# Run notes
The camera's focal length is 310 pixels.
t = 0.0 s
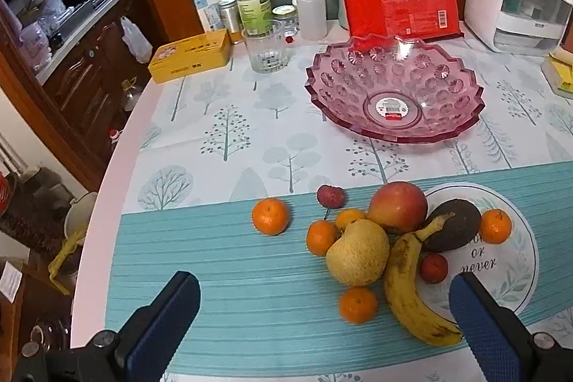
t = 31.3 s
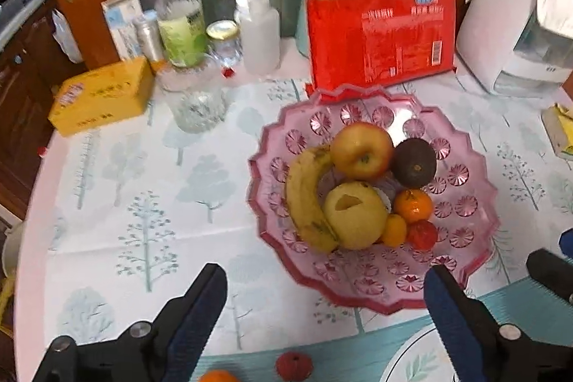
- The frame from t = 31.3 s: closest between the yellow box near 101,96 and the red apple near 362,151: The red apple.
